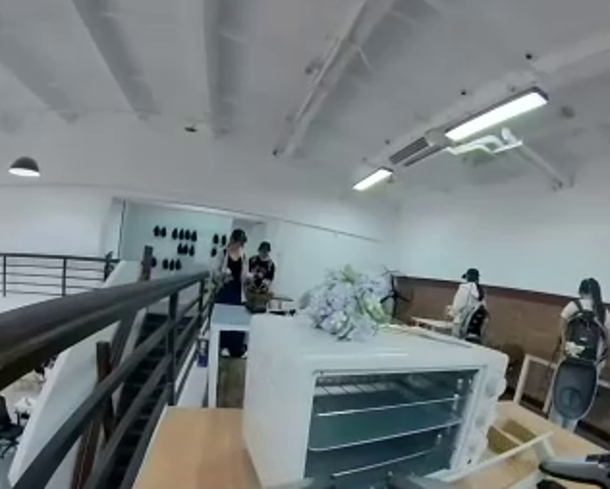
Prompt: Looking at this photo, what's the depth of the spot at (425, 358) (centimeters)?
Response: 36.1 centimeters.

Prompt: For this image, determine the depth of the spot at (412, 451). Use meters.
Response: 0.409 meters.

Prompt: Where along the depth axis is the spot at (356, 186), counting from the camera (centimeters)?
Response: 573.4 centimeters.

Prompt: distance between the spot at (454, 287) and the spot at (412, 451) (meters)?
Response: 4.897 meters.

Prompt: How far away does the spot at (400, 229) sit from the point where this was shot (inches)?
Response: 265.1 inches.

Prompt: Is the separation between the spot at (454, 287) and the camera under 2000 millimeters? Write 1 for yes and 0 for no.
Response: 0

